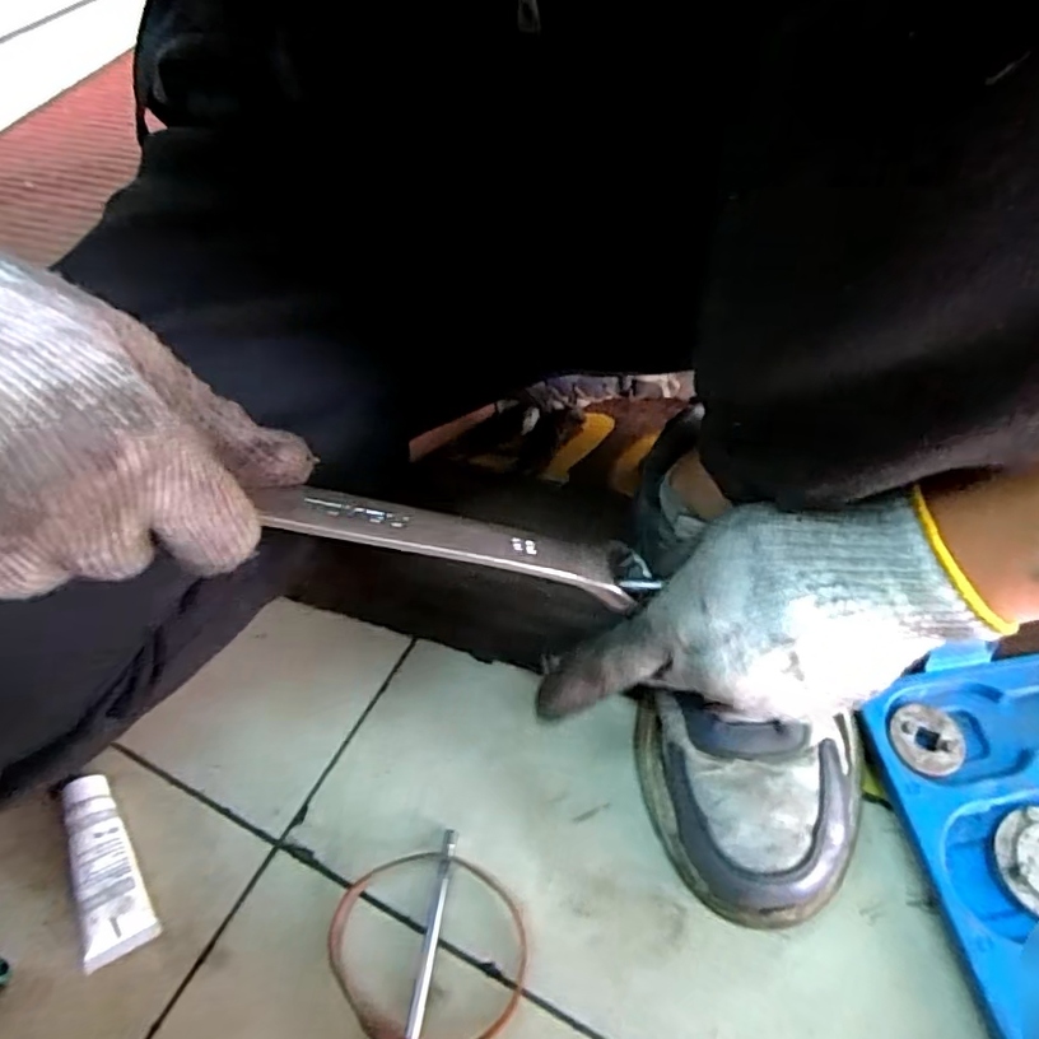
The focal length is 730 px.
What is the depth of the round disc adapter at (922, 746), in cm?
36.6
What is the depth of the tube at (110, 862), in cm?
35.1
